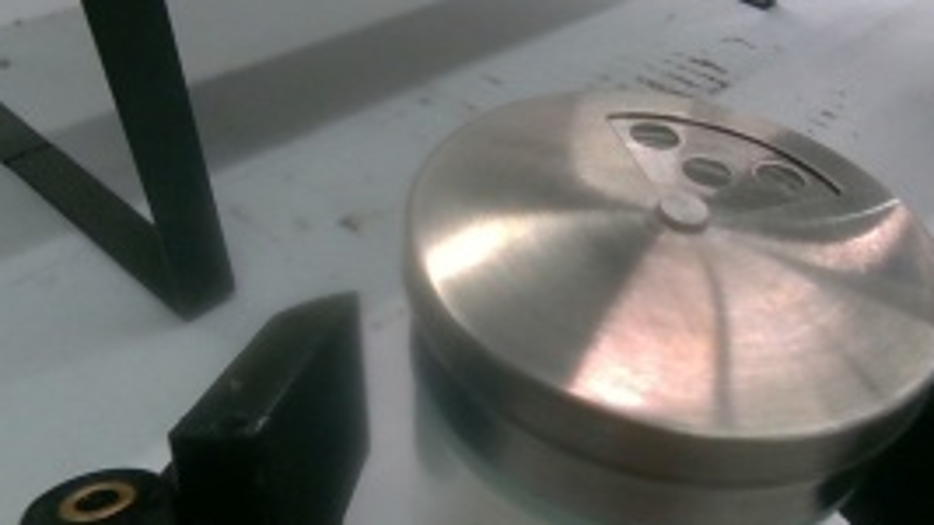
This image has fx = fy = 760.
<question>Give me the range from the camera to the shiny metal lid.
a: 12.8 centimetres
b: 6.2 centimetres
c: 1.5 centimetres
d: 3.0 centimetres</question>
<answer>b</answer>
<question>will need to grip the shiny metal lid, how wide is it
a: 4.2 centimetres
b: 6.6 centimetres</question>
<answer>a</answer>
